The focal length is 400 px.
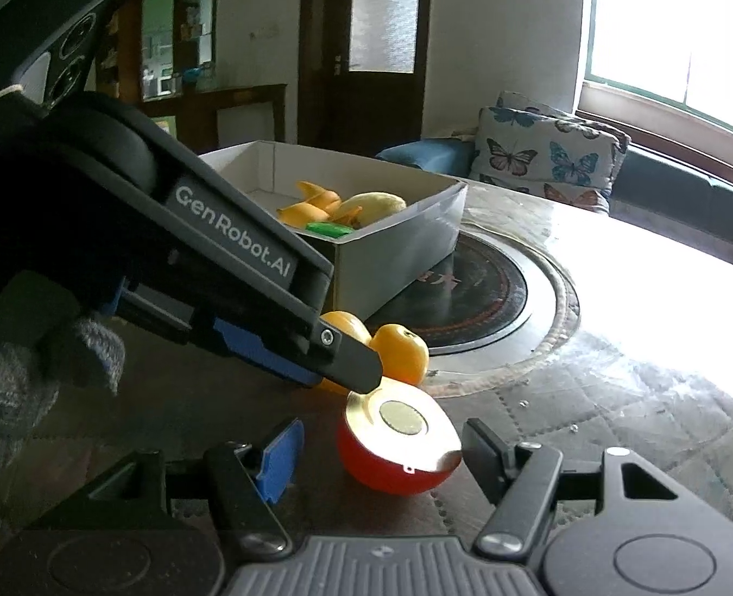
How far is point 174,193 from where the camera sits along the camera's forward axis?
0.251ft

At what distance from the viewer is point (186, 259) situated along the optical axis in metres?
0.084

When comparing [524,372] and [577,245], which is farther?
[577,245]

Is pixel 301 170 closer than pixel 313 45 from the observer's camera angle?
Yes

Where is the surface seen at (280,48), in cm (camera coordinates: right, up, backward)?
(-55.7, 161.2, -220.1)

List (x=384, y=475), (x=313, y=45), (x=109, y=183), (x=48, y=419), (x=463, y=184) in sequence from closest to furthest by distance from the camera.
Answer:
(x=109, y=183), (x=384, y=475), (x=48, y=419), (x=463, y=184), (x=313, y=45)

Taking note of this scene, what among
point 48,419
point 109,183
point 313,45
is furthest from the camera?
point 313,45

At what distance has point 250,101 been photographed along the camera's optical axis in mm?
2188

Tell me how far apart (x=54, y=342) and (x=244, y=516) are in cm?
7.9

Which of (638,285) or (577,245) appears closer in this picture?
(638,285)

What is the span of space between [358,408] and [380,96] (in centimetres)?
243.9

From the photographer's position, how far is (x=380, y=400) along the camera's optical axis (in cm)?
15.9

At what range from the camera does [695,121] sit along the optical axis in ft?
5.212

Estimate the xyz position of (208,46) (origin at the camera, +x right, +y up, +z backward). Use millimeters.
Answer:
(-1281, 2042, -2624)

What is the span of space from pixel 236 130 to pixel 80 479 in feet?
9.542

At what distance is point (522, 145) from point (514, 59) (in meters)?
0.580

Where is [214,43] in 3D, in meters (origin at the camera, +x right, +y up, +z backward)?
(-1.124, 1.891, -2.402)

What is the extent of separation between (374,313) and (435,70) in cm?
199.0

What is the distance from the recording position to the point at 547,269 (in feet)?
1.170

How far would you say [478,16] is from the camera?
159.1 centimetres

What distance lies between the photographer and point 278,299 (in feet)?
0.315

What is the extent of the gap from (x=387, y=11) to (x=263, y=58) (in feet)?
2.795

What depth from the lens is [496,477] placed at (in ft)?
0.309
